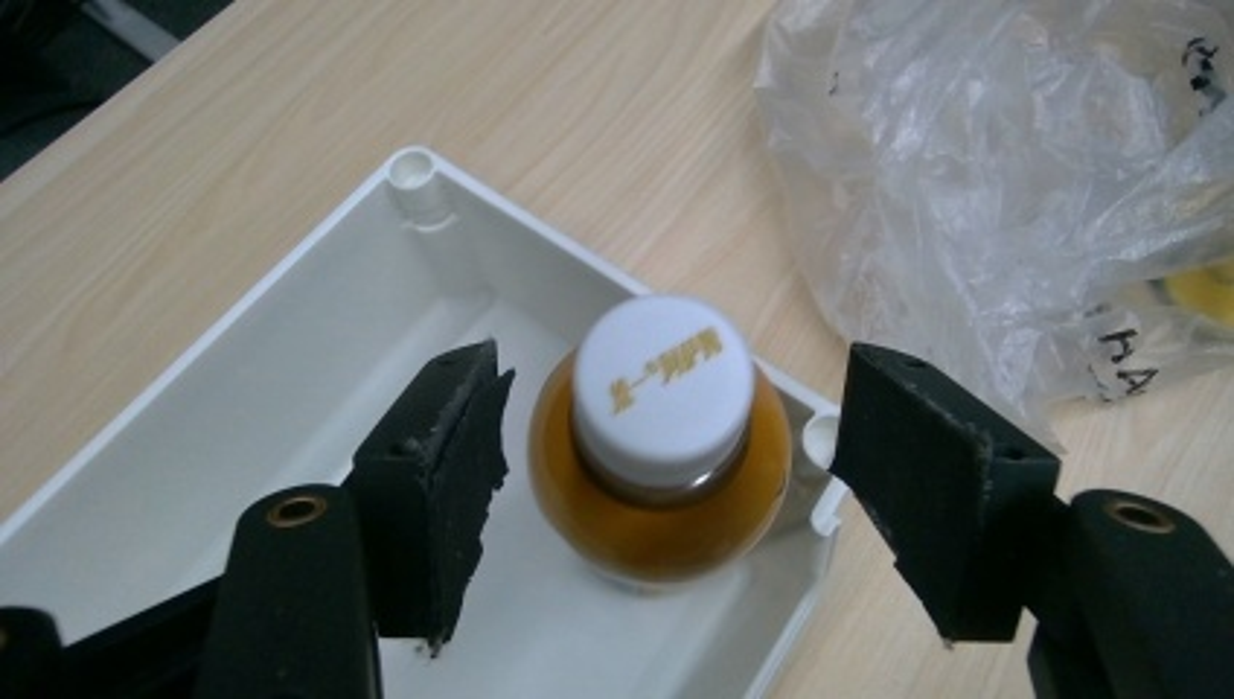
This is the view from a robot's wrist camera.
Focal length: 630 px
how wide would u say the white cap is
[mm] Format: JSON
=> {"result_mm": 28}
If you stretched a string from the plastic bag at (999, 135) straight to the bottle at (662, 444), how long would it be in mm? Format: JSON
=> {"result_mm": 209}
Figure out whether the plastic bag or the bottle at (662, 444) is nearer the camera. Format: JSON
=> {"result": "bottle"}
